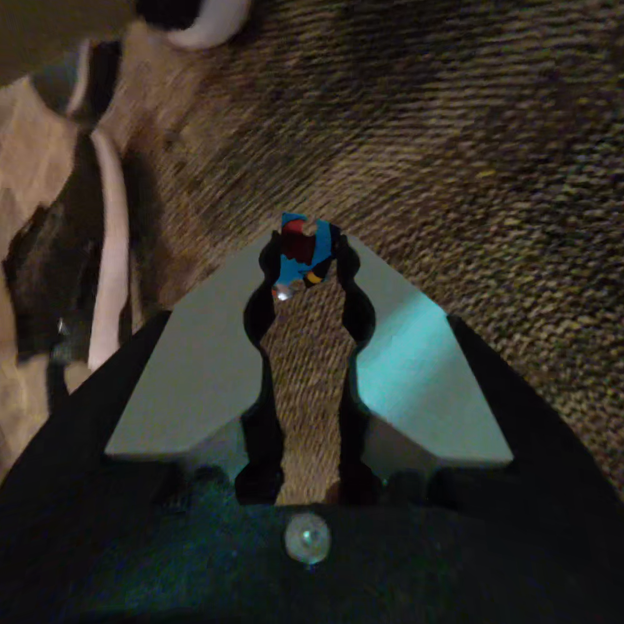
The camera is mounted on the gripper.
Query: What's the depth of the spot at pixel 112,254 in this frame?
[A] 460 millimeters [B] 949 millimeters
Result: A
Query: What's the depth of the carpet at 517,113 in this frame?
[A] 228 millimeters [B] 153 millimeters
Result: A
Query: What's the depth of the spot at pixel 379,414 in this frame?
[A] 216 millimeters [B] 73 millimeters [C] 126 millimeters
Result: B
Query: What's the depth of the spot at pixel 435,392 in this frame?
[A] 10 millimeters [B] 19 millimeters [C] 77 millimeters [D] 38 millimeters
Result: C
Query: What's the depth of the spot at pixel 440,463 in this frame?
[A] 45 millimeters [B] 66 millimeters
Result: B
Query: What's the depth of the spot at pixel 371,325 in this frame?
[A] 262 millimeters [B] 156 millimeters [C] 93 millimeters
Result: C
